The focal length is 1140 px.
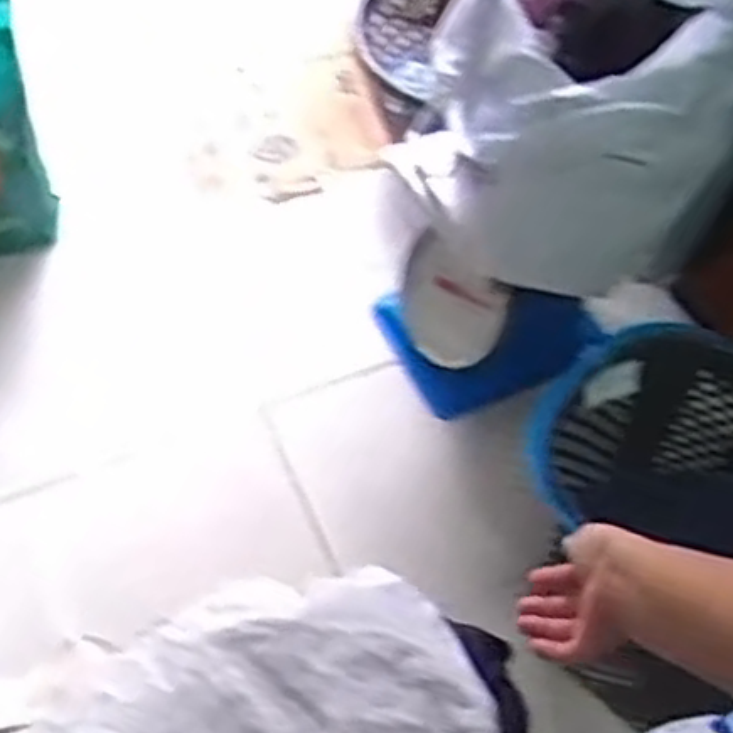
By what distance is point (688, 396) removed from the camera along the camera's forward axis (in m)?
1.336

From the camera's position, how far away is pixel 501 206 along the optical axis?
4.402ft

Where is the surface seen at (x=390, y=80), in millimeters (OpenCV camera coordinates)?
(39, -478, 1908)

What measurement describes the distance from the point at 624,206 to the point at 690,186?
10.4 centimetres

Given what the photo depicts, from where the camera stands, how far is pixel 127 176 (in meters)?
1.959

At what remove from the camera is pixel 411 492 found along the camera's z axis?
5.384 feet

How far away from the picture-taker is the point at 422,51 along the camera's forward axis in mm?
1942

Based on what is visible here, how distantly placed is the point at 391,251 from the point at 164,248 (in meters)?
0.383

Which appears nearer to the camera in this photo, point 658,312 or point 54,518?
point 54,518

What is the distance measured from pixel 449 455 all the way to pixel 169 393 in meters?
0.448

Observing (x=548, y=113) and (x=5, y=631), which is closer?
(x=548, y=113)

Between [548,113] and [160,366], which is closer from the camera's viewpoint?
[548,113]

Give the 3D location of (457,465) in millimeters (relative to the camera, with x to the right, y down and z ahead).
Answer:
(130, 143, 1652)

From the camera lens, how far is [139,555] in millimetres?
1703

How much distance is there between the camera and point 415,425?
5.451ft

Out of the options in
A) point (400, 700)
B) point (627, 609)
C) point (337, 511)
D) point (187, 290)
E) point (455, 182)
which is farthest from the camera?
point (187, 290)

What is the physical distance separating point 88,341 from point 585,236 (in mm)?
837

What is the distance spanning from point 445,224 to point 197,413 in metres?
0.510

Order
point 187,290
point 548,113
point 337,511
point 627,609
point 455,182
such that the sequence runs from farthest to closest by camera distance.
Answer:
point 187,290 > point 337,511 > point 455,182 > point 548,113 > point 627,609

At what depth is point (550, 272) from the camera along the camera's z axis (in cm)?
141.9

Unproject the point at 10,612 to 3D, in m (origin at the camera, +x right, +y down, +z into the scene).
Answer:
(-0.495, 0.342, 1.568)

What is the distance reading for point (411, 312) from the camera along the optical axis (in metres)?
1.746

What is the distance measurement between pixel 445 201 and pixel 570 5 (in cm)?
28.9
